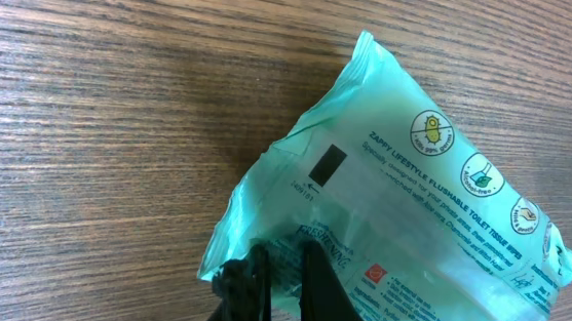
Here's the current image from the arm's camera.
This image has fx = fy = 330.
- Based on the wrist camera, what up or down move of the end effector aligns it with the package seen at (375, 184) in centimetres?
- Up 2.3 centimeters.
- Does the package seen at (375, 184) sit on the left-hand side of the gripper in this picture? True or false?
- False.
- What is the projected distance from the fingertips to the package seen at (375, 184) along the approach direction in centimetres?
- Around 0.5 centimeters.
